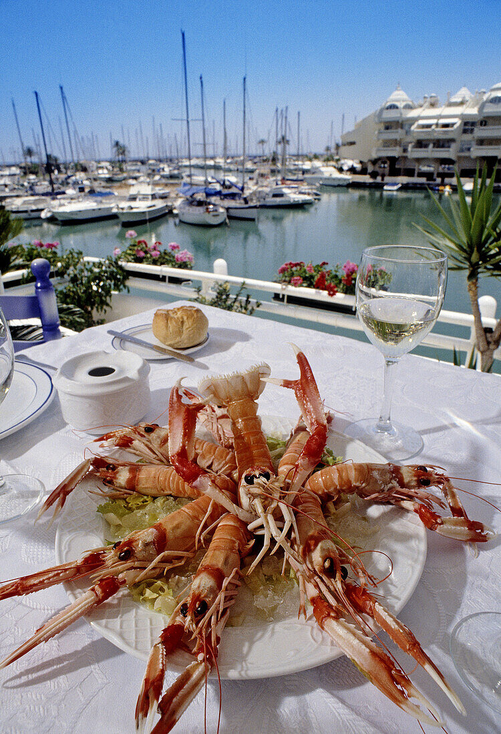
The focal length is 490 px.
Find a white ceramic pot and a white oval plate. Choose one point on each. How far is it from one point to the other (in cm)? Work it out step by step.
White ceramic pot: at (103, 390), depth ≈ 54.3 cm
White oval plate: at (247, 638), depth ≈ 33.1 cm
Difference in the image plane ≈ 22.4 cm
Depth difference = 54.3 − 33.1 = 21.2 cm
Total distance = √(difference in the image plane² + depth difference²) = √(22.4² + 21.2²) = 30.8 cm
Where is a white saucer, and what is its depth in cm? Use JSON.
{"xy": [151, 339], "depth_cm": 81.0}
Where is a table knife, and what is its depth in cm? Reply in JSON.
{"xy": [151, 345], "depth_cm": 75.6}
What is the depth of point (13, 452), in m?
0.56
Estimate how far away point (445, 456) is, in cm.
55.9
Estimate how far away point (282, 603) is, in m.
0.36
